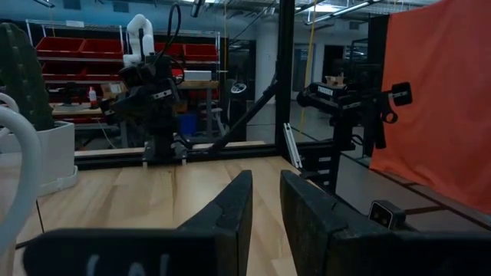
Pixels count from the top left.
Question: What move in the plane normal to the approach direction makes the tool tip face the handle near <14, 122> head-on? Tell me briefly.
Answer: Shift it 110 millimeters left and 27 millimeters up.

Question: How much reach is still needed along the approach axis to get level with the handle near <14, 122>? Tell me briefly.
Answer: 5 millimeters more.

